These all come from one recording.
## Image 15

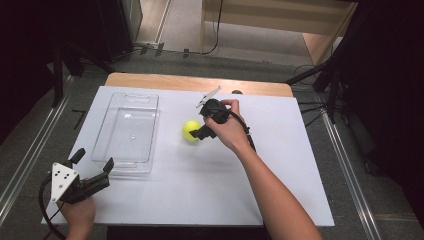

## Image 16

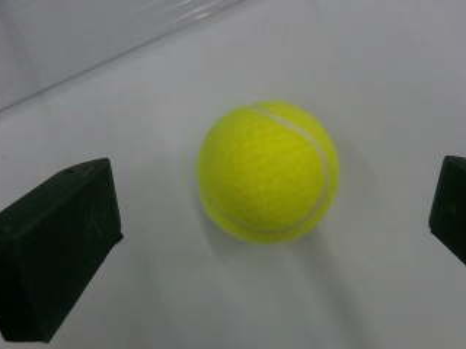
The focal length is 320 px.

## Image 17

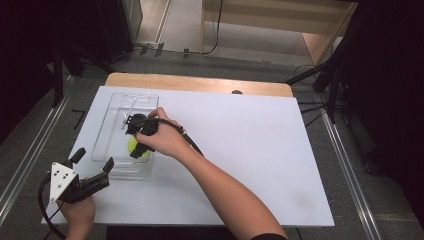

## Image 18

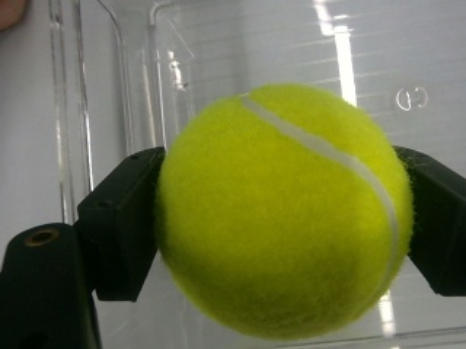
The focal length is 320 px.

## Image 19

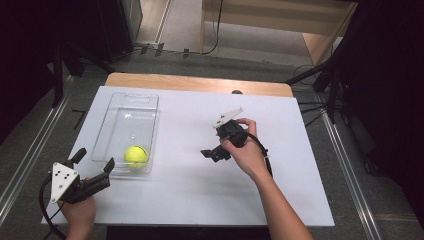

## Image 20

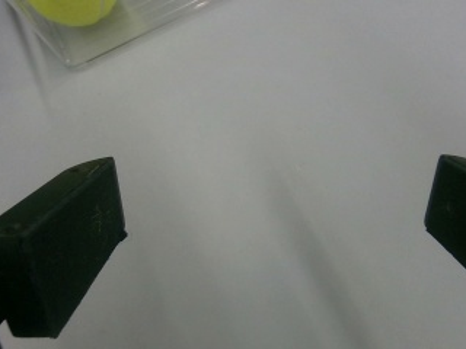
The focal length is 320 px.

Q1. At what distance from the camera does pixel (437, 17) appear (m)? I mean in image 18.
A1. 0.156 meters

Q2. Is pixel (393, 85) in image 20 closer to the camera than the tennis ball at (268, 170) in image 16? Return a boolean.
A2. false

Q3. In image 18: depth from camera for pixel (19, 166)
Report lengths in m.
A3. 0.184 meters

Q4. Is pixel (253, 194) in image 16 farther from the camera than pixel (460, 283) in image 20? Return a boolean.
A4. false

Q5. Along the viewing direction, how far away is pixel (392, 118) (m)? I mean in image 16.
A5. 0.194 meters

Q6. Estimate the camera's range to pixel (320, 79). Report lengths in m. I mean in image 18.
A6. 0.162 meters

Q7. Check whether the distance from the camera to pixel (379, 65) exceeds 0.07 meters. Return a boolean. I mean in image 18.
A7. true

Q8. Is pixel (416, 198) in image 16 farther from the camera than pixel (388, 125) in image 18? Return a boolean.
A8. true

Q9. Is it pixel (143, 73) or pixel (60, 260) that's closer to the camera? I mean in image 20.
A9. pixel (60, 260)

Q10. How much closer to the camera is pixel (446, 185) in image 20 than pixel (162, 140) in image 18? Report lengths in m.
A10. 0.092 meters

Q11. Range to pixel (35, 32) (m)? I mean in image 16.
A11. 0.226 meters

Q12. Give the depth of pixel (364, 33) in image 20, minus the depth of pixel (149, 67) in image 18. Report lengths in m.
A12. 0.048 meters

